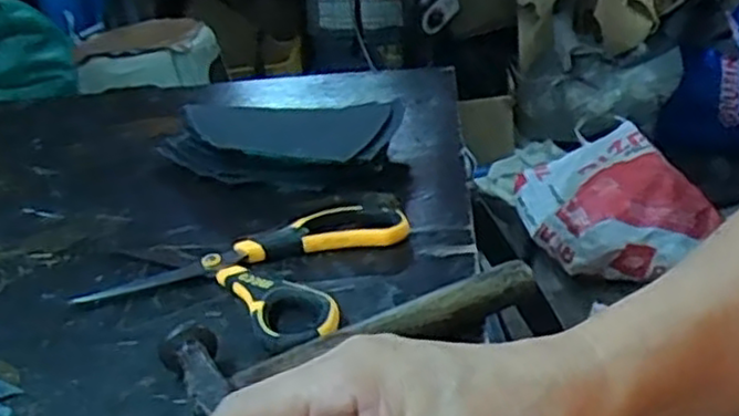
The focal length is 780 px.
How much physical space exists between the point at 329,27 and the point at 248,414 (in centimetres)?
204.8

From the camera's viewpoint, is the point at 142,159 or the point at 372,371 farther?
the point at 142,159

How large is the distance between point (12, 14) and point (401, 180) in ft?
4.835

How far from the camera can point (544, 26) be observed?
1.949 m

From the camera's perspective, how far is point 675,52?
188.8cm

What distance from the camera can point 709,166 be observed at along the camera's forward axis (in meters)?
1.845

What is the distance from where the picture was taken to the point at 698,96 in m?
1.872

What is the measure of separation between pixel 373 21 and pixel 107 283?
1822mm

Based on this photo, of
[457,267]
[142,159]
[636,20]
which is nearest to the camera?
[457,267]

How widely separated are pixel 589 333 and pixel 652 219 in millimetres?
1347

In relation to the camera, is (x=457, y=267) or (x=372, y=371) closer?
(x=372, y=371)

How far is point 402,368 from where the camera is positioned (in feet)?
0.818

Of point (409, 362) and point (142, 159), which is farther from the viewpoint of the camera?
point (142, 159)

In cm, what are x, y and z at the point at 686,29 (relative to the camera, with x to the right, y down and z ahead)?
(75.4, -42.5, 186.5)

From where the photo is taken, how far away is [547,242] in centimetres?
163.9

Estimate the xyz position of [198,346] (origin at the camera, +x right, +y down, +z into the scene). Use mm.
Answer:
(-84, 68, 385)

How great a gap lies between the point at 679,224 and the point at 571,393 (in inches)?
55.52

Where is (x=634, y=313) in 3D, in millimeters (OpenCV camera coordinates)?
(96, 38, 285)

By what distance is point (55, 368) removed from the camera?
16.54 inches

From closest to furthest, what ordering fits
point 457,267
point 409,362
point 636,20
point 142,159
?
point 409,362 → point 457,267 → point 142,159 → point 636,20

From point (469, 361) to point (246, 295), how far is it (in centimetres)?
21.9

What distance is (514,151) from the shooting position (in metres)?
2.045

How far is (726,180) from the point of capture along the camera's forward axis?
182.6 cm
